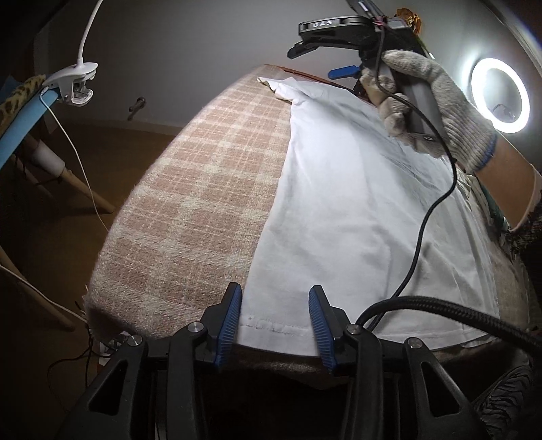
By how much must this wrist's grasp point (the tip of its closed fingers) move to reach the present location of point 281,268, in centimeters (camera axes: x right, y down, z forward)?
(0.6, -1.2, 0.9)

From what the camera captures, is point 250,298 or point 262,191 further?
point 262,191

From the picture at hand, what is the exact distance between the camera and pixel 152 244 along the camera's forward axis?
0.421 ft

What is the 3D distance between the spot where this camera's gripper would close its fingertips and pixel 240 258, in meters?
0.03

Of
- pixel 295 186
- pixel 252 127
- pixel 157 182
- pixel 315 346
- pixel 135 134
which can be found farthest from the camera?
pixel 135 134

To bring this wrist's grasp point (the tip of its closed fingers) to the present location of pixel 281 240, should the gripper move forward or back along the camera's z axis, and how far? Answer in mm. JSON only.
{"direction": "forward", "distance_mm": 21}

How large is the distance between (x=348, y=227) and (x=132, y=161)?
2.440ft

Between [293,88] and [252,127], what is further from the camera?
[293,88]

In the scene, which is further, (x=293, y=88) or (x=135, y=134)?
(x=135, y=134)

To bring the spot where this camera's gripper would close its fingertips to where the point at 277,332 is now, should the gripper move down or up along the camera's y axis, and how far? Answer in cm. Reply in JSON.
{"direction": "down", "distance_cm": 2.5}

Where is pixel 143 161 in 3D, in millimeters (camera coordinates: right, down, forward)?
(-455, -255, 597)

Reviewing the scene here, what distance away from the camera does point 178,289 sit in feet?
0.39

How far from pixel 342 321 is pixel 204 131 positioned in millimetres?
222

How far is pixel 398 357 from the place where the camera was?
5.8 cm

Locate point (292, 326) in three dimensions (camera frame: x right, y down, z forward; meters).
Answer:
(0.012, 0.057, 0.120)

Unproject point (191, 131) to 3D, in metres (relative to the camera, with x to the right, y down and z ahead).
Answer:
(-0.091, -0.114, 0.199)

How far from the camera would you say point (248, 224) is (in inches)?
6.04

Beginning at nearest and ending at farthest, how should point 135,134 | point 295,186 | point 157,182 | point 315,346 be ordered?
point 315,346 < point 157,182 < point 295,186 < point 135,134

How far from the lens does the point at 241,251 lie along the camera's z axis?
141 mm

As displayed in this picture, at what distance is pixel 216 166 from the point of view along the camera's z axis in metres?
0.18

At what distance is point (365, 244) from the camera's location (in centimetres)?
16.3

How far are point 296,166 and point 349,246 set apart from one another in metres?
0.10

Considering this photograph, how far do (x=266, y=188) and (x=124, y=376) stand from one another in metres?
0.17

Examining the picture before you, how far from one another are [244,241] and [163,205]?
0.07 m

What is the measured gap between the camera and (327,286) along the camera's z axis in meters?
0.14

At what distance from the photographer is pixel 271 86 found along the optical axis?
301mm

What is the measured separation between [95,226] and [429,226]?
0.74m
